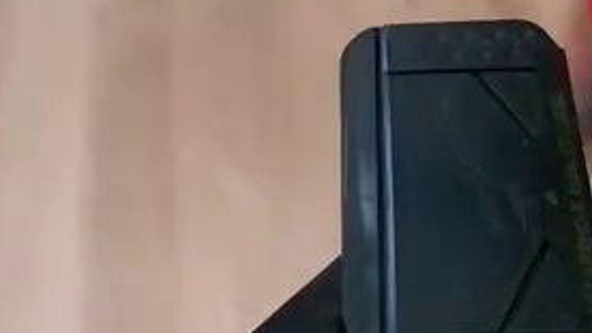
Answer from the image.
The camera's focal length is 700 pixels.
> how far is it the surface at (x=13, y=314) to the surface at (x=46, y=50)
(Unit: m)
0.152 m
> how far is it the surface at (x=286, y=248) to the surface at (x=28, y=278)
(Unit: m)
0.127 m
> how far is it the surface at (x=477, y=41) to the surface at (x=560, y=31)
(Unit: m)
0.324 m
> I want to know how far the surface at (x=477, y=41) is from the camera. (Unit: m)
0.090 m
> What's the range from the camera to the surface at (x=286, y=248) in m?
0.349 m
